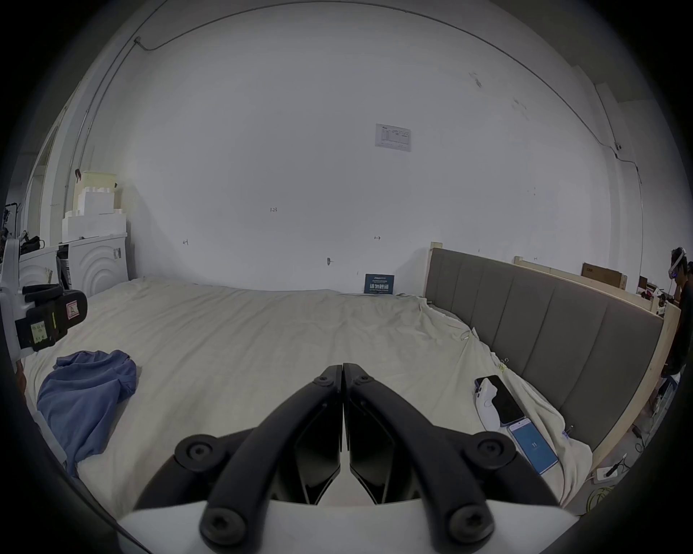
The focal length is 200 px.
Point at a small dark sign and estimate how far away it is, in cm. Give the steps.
Location: (376, 283)
Opposite edges: (364, 283), (393, 284)
Size in the image = sqrt((393 - 364)^2 + (284 - 283)^2) = 29 px
Real size: about 17.4 cm
Depth = focal length * real size / size in the image = 200 * 17.4 / 29 = 120.0 cm
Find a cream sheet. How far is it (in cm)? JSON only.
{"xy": [217, 355], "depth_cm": 47.5}
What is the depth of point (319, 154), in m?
1.035
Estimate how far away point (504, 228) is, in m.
1.196
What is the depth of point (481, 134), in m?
1.028
